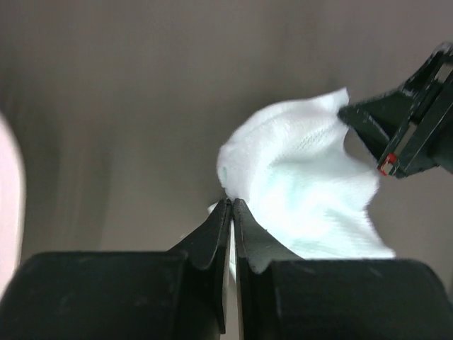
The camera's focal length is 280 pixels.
Q1. Should the jaws be shifted right to match up with the cloth located at <285, 162>? Answer yes or no.
A1. yes

Q2. Find the distance between the cloth located at <285, 162> and the camera. Give it in millimeters. No need to be exact. Tell me briefly.
A2. Somewhere near 270 mm.

